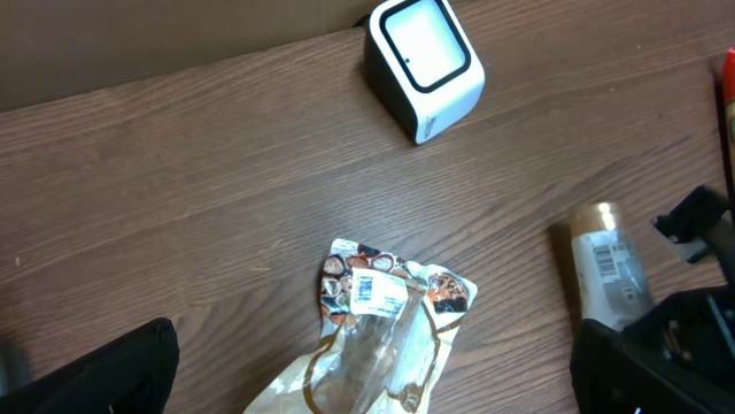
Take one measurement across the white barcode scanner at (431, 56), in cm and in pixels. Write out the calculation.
Actual size ≈ 10.2 cm
Edges: (375, 88), (465, 38)
Size in pixels = √((465 - 375)² + (88 - 38)²) = 103 px
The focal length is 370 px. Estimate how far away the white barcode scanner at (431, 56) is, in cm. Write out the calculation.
Depth = focal length × actual size / size in pixels = 370 × 10.2 / 103 = 36.6 cm
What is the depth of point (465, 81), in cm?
36.1
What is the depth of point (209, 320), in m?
0.34
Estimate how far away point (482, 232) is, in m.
0.39
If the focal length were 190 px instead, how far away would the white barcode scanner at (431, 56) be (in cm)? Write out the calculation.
Depth = focal length × actual size / size in pixels = 190 × 10.2 / 103 = 18.8 cm
